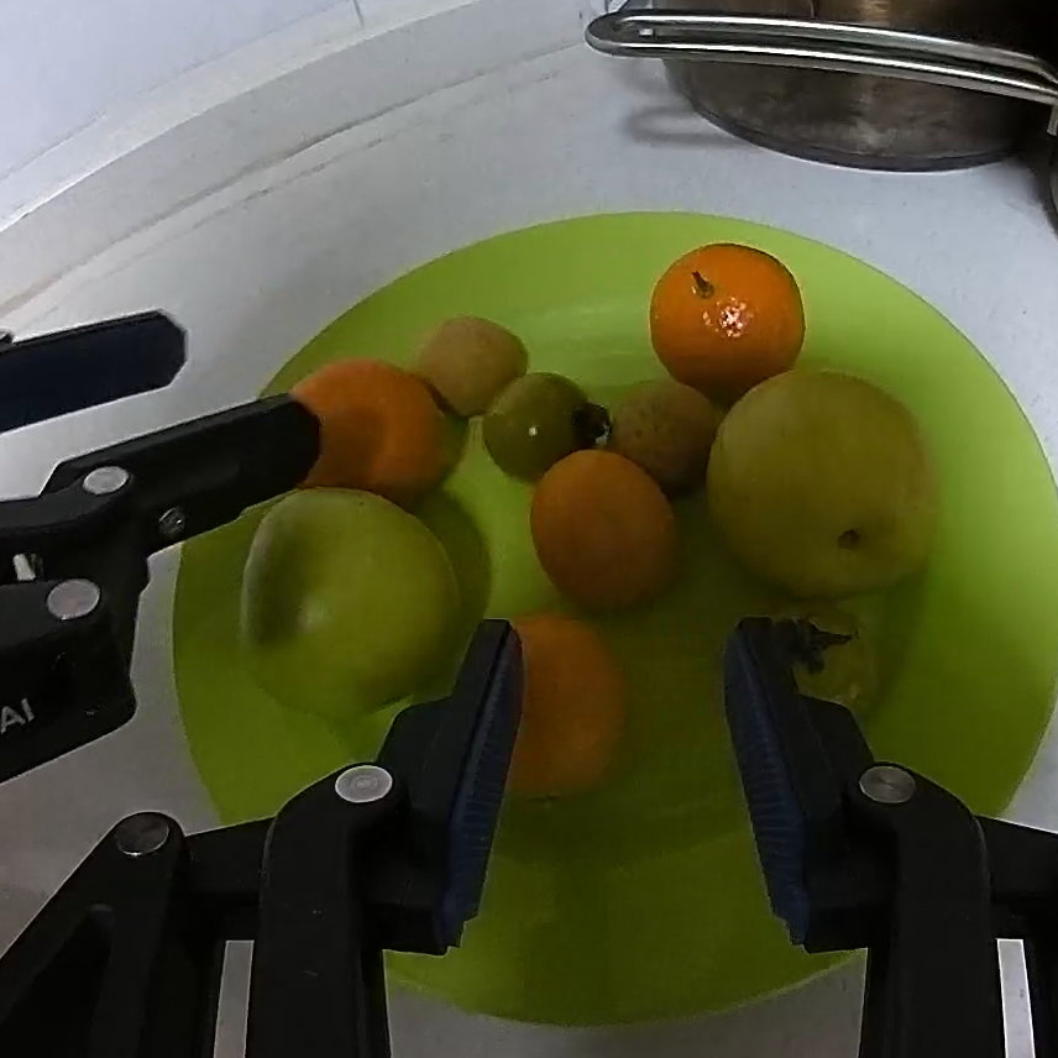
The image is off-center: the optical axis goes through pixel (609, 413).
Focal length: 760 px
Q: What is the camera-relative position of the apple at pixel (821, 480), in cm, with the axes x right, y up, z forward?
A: (3.8, -0.9, 14.2)
